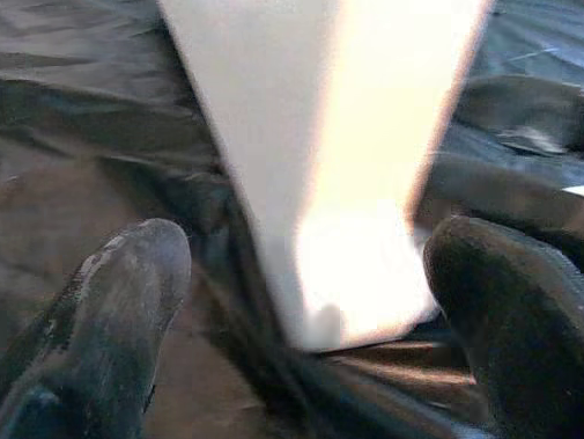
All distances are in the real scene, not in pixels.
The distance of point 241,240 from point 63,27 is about 29.2 centimeters.
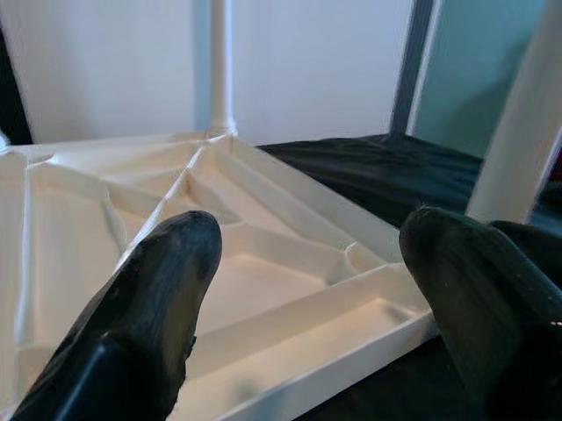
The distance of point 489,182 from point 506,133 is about 3.2 centimeters.
